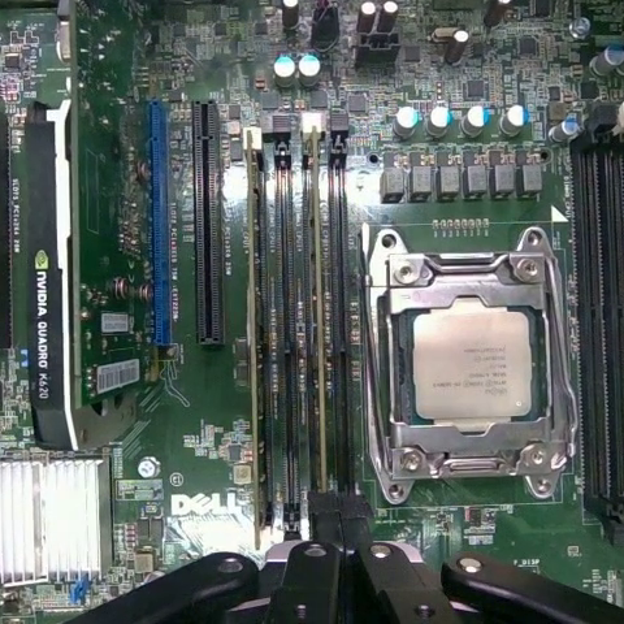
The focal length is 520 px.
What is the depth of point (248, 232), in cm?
17.8
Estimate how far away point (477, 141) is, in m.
0.198
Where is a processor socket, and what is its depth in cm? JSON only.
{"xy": [472, 363], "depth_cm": 18.8}
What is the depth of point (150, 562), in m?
0.191
